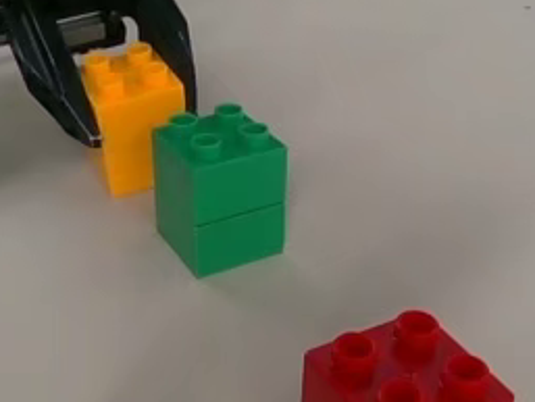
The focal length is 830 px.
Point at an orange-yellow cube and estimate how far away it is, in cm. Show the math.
Position in the image: (134, 90)
Opposite edges: (100, 125), (184, 109)
Size in the image = √((184 − 100)² + (125 − 109)²) = 86 px
Actual size ≈ 3.1 cm
Distance from the camera = focal length × actual size ÷ size in the image = 830 × 3.1 ÷ 86 = 29.9 cm
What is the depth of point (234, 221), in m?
0.27
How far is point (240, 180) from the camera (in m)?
0.26
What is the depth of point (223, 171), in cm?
25.3
